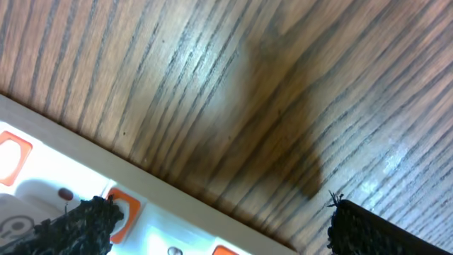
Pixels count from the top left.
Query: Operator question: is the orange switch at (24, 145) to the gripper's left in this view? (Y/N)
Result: Y.
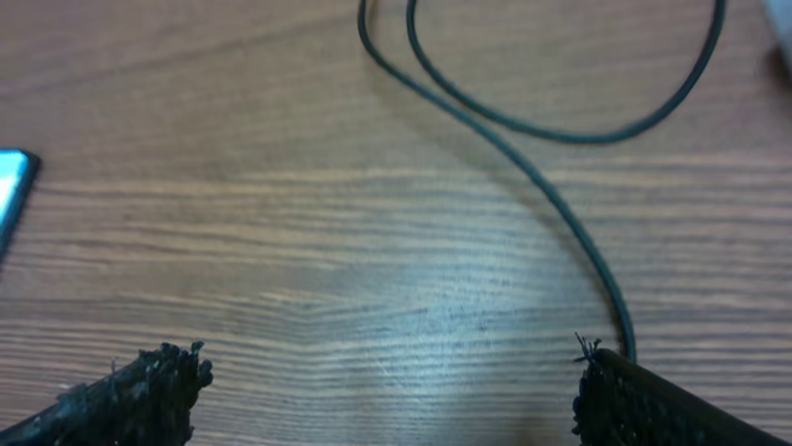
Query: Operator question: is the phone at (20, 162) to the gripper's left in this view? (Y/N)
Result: Y.
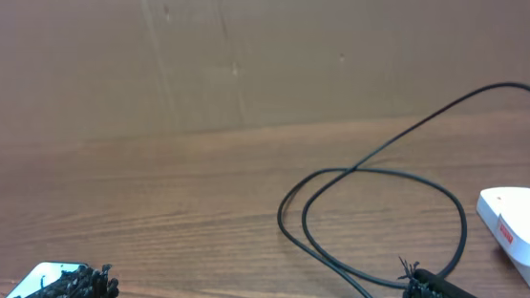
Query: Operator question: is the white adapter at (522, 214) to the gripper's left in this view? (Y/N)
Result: N.
